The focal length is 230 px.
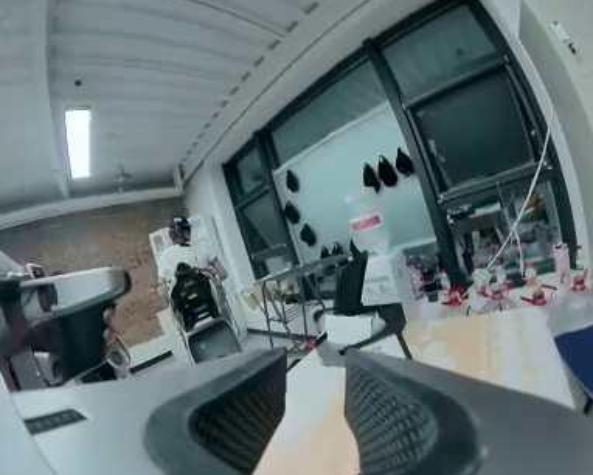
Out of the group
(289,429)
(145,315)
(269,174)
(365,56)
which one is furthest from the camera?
(145,315)

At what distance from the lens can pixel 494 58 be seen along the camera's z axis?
3.447ft

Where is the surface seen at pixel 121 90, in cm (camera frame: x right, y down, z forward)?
(-168.6, -137.9, 176.4)

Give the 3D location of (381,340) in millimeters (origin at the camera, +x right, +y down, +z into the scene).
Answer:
(213, 266, 547)

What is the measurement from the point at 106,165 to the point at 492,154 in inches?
176.95

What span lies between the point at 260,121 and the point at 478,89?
2.335 meters

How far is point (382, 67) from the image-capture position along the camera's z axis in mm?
1646

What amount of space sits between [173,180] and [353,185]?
3.438 m

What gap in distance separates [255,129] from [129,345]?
3.707m

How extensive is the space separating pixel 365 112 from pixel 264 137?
144.5 cm

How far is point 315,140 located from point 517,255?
2.232 m

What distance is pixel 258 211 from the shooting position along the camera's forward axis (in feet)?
10.957

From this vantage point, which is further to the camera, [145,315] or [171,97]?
[145,315]

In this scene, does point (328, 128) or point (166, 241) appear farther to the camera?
point (166, 241)

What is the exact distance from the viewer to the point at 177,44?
1538 millimetres

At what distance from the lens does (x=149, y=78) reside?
5.849 feet

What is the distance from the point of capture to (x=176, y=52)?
161.0 centimetres

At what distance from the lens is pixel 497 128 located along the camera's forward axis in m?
1.309

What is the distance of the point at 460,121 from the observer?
58.05 inches

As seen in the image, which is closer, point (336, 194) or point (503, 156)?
point (503, 156)

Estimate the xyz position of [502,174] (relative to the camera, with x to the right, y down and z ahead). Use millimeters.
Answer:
(1425, -446, 1261)

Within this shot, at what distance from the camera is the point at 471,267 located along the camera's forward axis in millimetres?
1624

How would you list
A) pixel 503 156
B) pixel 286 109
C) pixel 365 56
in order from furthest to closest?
pixel 286 109
pixel 365 56
pixel 503 156
